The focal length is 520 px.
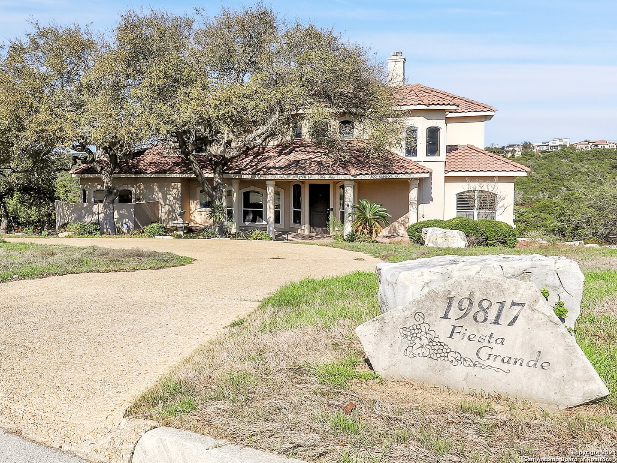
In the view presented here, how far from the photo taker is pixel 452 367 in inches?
164

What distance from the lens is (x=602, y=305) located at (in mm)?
6422

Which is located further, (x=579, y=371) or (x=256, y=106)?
(x=256, y=106)

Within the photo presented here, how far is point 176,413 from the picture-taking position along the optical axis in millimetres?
3965

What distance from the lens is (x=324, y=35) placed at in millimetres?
19047

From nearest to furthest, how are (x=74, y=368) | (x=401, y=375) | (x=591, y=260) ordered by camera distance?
(x=401, y=375) < (x=74, y=368) < (x=591, y=260)

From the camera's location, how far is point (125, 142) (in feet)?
66.4

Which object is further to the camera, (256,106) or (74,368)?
(256,106)

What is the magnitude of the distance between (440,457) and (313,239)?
1826 centimetres

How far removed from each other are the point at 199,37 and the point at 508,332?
1943 cm

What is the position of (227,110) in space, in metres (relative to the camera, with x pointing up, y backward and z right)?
(4.17, -17.86, -2.80)

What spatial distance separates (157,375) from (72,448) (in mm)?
1260

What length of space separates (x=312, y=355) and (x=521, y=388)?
197 cm

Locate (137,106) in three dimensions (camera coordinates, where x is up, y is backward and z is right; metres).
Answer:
(4.49, -18.56, -6.11)

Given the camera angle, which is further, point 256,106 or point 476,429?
point 256,106

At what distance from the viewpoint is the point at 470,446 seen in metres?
3.34

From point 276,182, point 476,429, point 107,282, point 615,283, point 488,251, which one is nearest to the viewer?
point 476,429

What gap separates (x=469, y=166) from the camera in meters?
21.7

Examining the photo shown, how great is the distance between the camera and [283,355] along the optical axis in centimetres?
517

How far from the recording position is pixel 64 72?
20156 millimetres

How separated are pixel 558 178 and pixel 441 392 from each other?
108ft

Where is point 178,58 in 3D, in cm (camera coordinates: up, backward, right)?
(618, -1856, -465)

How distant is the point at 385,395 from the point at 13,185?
1151 inches
